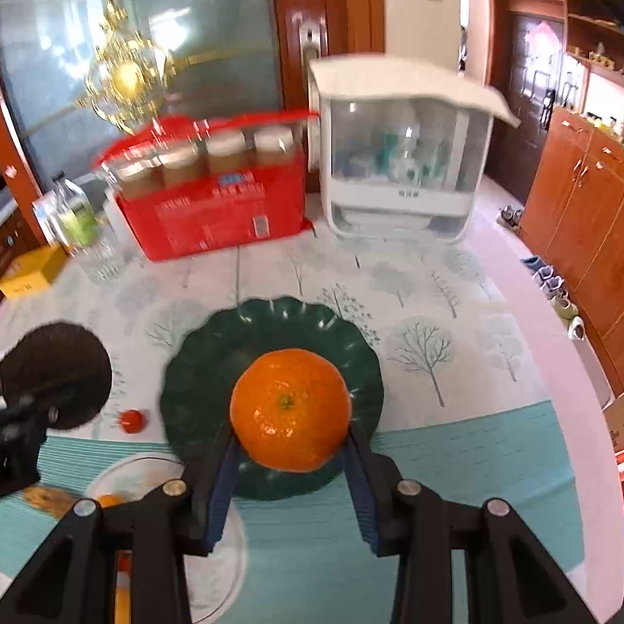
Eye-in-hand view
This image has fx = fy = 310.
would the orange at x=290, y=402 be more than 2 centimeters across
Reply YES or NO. YES
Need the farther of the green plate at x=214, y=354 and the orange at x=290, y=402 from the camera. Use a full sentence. In this photo, of the green plate at x=214, y=354 and the orange at x=290, y=402, the more distant one is the green plate.
